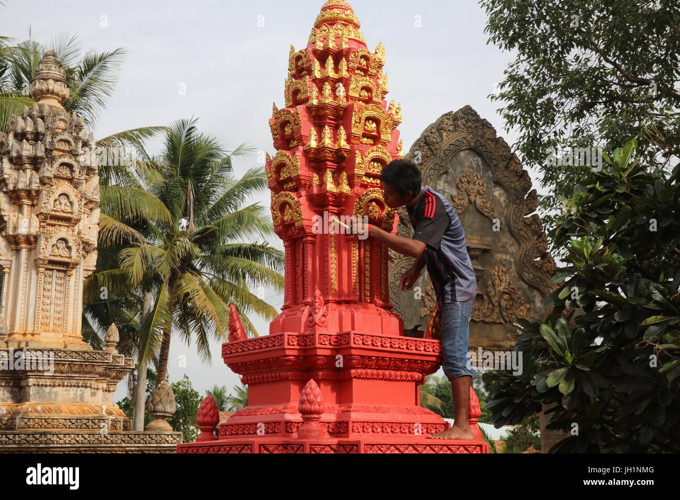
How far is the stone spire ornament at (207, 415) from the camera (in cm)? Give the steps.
Edges: (208, 395), (207, 441)
True size ≈ 34.0 cm
Size in pixels = sqrt((208 - 207)^2 + (441 - 395)^2) = 46 px
Focal length ≈ 760 px
Depth = focal length * true size / size in pixels = 760 * 34.0 / 46 = 561.7 cm
